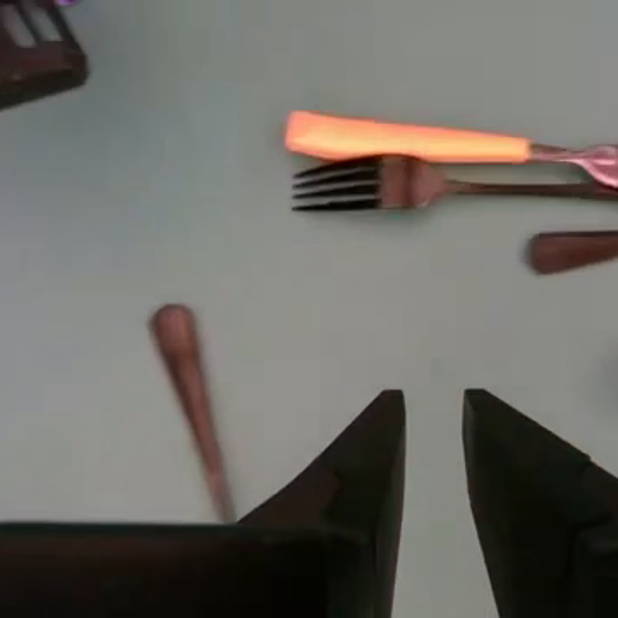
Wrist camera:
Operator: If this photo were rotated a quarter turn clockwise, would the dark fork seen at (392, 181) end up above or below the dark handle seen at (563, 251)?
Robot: above
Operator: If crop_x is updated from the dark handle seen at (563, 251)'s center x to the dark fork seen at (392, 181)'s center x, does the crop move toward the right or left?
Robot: left
